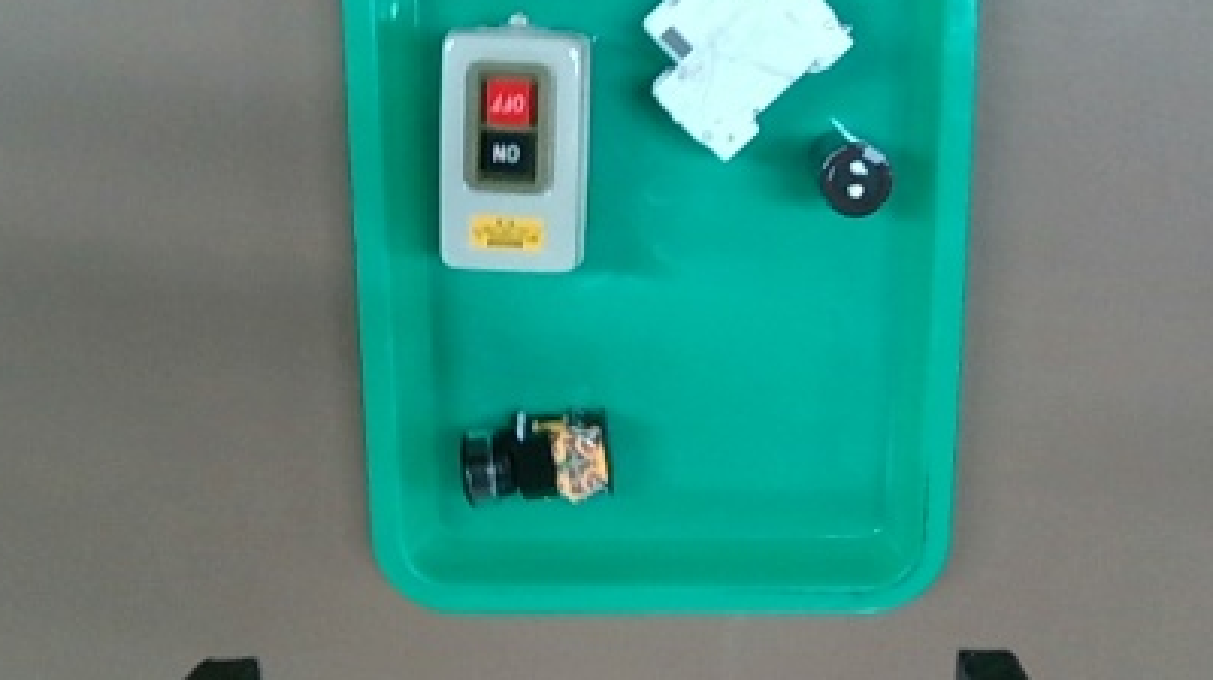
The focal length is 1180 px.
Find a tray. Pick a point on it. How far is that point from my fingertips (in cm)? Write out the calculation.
Where the fingertips would meet: pixel (616, 676), depth ≈ 16.4 cm
Tray: pixel (763, 343), depth ≈ 54.5 cm
Forward = object depth − fingertip depth = 54.5 − 16.4 = 38.1 cm
Right of the fingertips ≈ 4.4 cm
Down from the fingertips ≈ -1.2 cm
Total distance = √(forward² + right² + down²) = √(38.1² + 4.4² + (-1.2)²) = 38.4 cm
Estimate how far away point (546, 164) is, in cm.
47.6
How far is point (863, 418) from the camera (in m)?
0.553
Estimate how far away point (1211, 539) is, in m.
0.569
